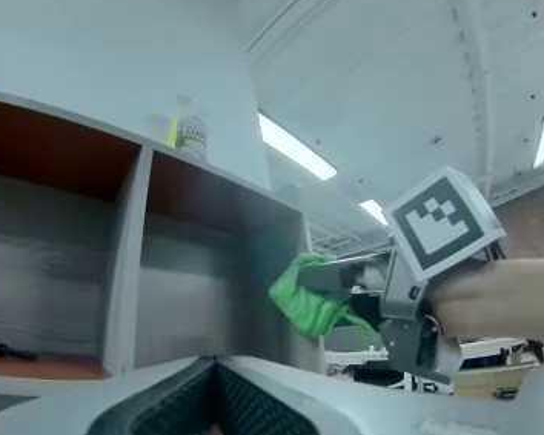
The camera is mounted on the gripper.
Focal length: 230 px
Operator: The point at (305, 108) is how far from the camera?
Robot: around 216.4 cm
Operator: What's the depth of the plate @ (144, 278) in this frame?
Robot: plate not found
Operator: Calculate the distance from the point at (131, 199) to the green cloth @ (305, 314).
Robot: around 22.9 cm
